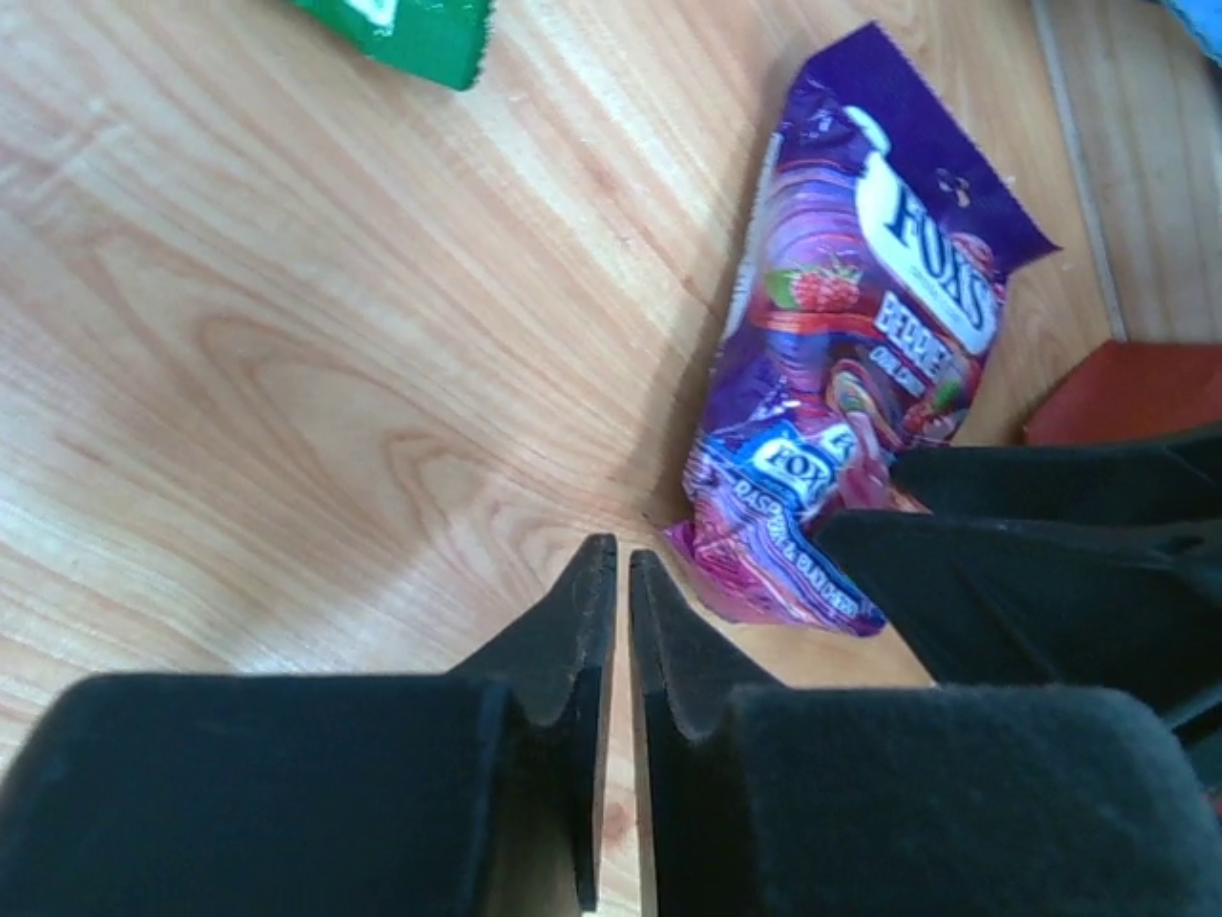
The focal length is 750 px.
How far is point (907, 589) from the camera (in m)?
0.190
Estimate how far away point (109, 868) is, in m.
0.029
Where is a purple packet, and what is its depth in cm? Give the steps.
Pixel: (888, 237)
Endpoints: (758, 621), (944, 108)
Size in pixels = sqrt((944 - 758)^2 + (621 - 108)^2) = 546 px
Physical size: about 15.6 cm
Distance from the camera = focal length * physical size / size in pixels = 750 * 15.6 / 546 = 21.4 cm
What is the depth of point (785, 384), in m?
0.190
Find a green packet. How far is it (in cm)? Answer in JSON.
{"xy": [434, 39], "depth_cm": 14.0}
